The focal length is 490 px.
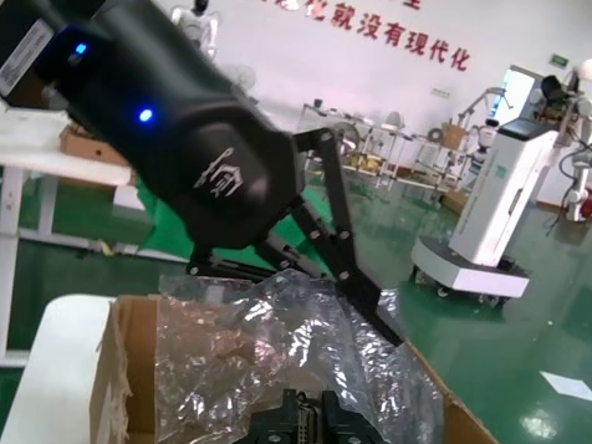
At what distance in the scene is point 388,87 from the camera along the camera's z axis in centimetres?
593.2

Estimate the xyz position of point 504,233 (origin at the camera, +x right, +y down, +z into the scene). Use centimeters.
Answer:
(130.9, 7.0, 309.2)

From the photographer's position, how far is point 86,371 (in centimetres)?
58.2

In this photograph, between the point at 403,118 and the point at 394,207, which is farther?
the point at 403,118

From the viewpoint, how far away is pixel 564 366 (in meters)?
2.75

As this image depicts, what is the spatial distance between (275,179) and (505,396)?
93.82 inches

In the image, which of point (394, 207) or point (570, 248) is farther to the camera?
point (570, 248)

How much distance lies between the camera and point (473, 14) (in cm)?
590.3

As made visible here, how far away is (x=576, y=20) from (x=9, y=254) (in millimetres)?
7070

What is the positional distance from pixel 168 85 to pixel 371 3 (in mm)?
5969

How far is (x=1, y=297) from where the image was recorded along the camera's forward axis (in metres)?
1.40

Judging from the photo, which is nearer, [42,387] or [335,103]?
[42,387]

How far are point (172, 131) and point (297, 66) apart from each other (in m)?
5.68

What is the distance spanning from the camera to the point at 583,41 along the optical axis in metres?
6.34

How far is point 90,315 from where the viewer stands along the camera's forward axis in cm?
68.8

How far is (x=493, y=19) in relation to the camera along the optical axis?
597.6 cm

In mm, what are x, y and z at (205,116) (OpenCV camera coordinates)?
(-46, -53, 245)
